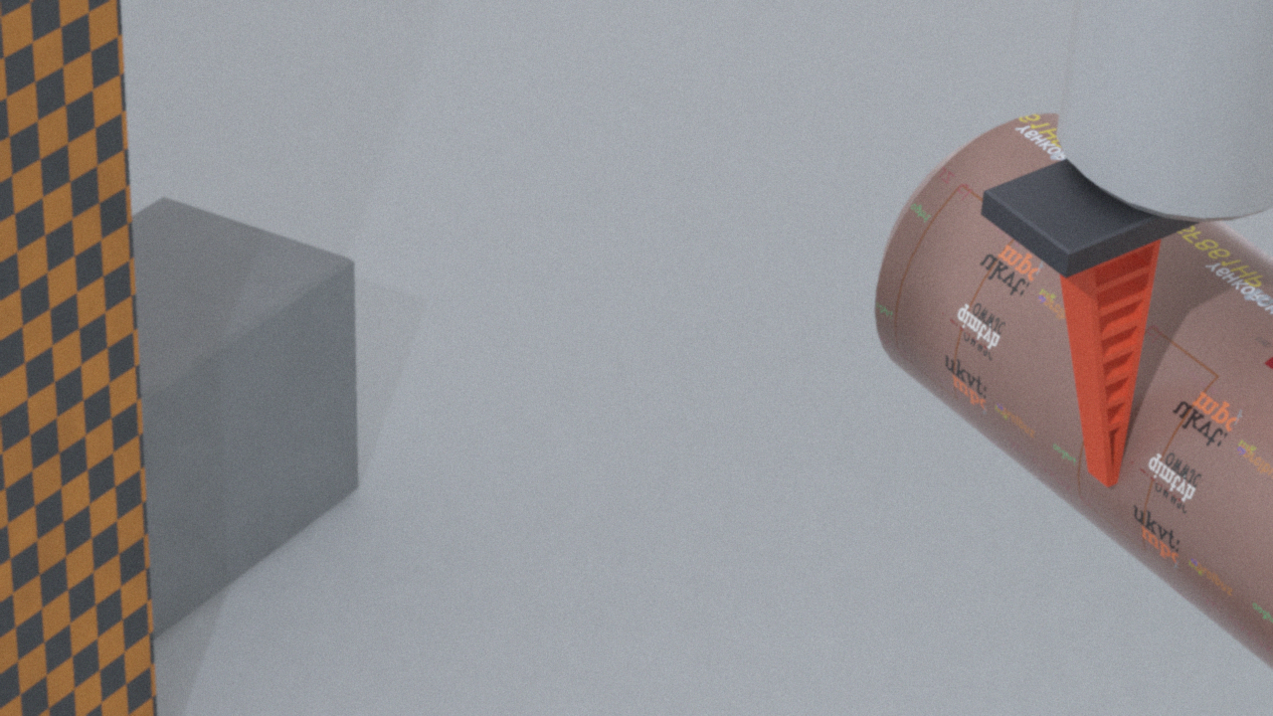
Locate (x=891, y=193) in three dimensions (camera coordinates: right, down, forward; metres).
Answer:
(0.227, -0.146, 3.312)

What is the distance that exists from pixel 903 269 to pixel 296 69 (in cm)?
280.2

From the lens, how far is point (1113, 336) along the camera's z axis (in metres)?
0.68

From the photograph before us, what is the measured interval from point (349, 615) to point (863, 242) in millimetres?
719

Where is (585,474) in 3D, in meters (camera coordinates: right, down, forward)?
(-0.040, 0.091, 2.887)

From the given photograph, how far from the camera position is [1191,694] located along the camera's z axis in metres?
2.65

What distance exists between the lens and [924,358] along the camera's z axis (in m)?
0.74

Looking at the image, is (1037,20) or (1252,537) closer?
(1252,537)

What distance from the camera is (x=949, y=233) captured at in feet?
2.41

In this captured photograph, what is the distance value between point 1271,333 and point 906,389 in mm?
2322

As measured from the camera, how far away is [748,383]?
3015 millimetres

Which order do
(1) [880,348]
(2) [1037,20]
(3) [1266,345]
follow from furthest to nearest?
(2) [1037,20] > (1) [880,348] > (3) [1266,345]

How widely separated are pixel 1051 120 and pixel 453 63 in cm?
279.8

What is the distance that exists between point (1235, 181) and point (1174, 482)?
2.85 inches

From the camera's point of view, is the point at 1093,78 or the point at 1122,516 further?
the point at 1122,516

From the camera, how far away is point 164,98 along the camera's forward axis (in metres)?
3.44

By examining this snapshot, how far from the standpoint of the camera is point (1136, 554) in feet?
2.34

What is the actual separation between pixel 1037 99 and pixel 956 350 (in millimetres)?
2780

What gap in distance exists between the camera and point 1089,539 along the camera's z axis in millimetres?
2823

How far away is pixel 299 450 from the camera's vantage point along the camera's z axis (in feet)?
9.08

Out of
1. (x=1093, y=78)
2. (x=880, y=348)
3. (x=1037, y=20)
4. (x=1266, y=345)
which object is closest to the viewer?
(x=1093, y=78)

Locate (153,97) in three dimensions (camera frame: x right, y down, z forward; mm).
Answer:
(-447, -241, 3447)
